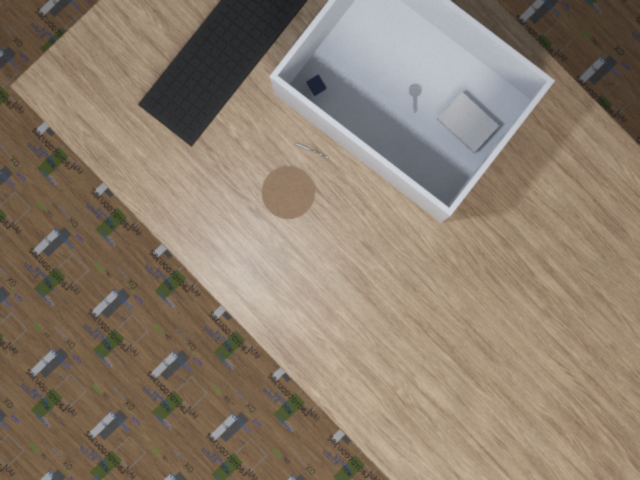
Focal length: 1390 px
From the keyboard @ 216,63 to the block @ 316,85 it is 0.20 m.
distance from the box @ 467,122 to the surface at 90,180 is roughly 1.30 m
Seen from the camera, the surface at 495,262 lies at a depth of 2.63 m.
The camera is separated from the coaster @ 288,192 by 2.64 m.
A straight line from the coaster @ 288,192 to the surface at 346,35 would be 0.32 m long.
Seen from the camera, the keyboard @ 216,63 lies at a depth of 2.64 m.
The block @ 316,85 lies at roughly 2.62 m from the camera.
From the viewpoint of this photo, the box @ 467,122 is 2.62 m away.
